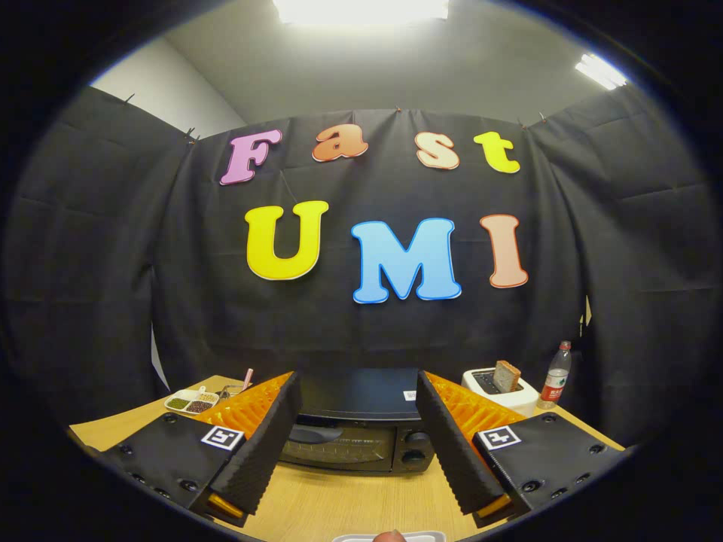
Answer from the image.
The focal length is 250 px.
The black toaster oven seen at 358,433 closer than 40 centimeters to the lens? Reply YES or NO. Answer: YES
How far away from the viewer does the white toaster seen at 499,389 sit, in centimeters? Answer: Around 38.1 centimeters
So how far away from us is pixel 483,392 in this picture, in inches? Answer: Around 14.5 inches
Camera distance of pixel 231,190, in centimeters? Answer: Around 91.4 centimeters
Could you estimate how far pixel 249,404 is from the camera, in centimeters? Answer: Around 9.4 centimeters
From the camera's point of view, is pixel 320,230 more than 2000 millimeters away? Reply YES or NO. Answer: NO
